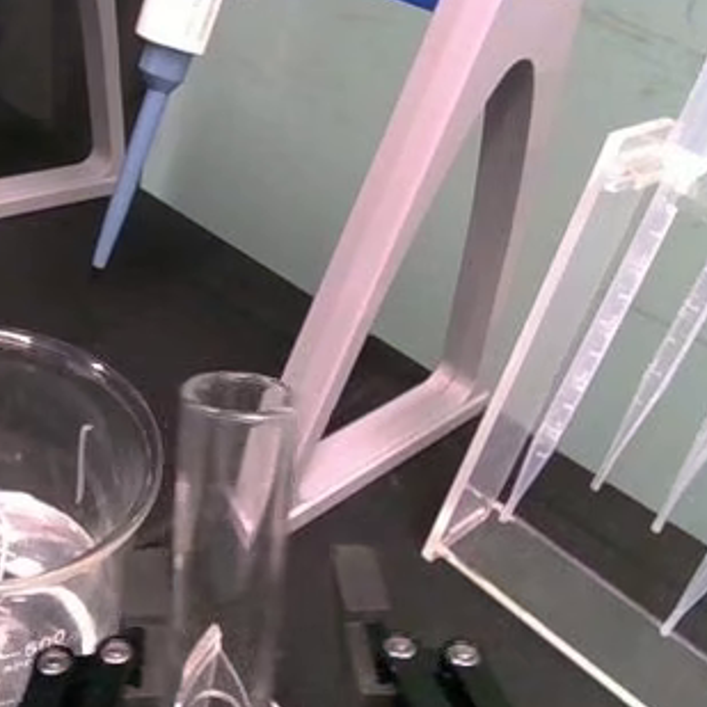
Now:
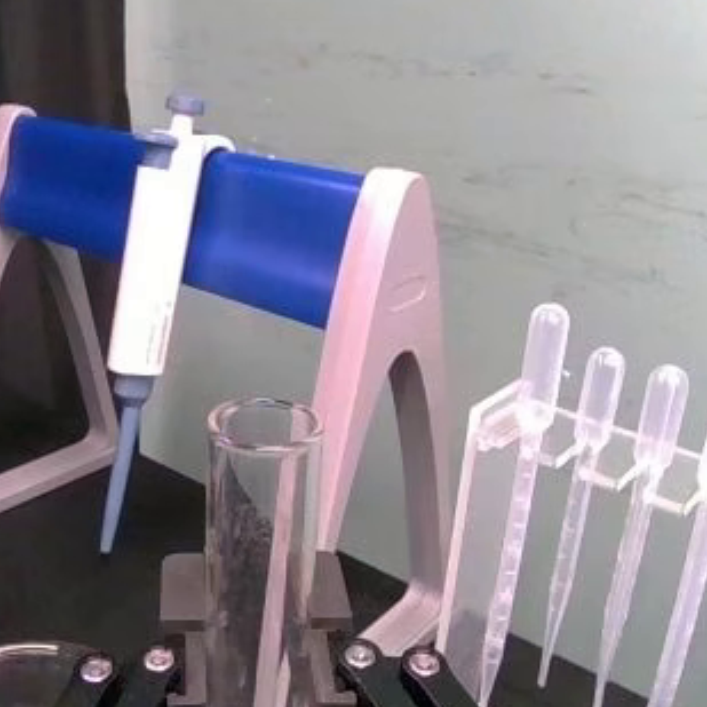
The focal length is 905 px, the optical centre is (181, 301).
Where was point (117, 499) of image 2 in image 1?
[121, 207]
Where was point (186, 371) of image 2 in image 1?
[200, 129]
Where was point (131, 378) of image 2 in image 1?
[163, 51]
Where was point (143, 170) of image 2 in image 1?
out of view
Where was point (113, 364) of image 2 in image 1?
[144, 32]
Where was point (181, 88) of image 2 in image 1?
out of view
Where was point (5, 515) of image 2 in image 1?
out of view
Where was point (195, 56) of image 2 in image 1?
out of view
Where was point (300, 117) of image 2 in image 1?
out of view
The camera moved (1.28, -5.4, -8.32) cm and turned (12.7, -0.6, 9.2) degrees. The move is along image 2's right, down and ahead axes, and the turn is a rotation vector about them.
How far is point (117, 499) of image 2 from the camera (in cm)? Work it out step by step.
Same point in image 1: (121, 207)
Lens distortion: small
Without the rotation = (121, 207) rotated by (-12.7, 0.6, -9.2) degrees = (132, 418)
Shift in y = 418 − 499 = -81 px
Pixels from centre = 418 − 301 = 117 px
Depth = (focal length × move down − pixels from centre × move ahead) ÷ shift = (905 × (-5.4) − 117 × (-8.32)) ÷ (-81) = (-4887 − (-973.44)) ÷ (-81) = -3913.56 ÷ (-81) = 48.3 cm
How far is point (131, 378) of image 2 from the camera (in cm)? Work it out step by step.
Same point in image 1: (163, 51)
Lens distortion: small
Without the rotation = (163, 51) rotated by (-12.7, 0.6, -9.2) degrees = (150, 262)
Shift in y = 262 − 378 = -116 px
Pixels from centre = 262 − 301 = -39 px
Depth = (focal length × move down − pixels from centre × move ahead) ÷ shift = (905 × (-5.4) − (-39) × (-8.32)) ÷ (-116) = (-4887 − 324.48) ÷ (-116) = -5211.48 ÷ (-116) = 44.9 cm
